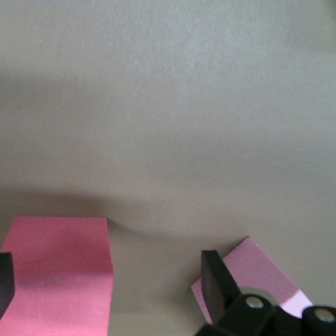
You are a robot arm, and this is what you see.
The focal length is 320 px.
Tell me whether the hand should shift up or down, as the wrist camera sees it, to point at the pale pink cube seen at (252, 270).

down

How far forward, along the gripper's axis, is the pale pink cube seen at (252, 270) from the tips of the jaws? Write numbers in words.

four centimetres

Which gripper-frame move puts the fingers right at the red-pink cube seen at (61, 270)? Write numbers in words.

two centimetres to the left, then zero centimetres down, then one centimetre back

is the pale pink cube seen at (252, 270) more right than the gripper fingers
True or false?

true

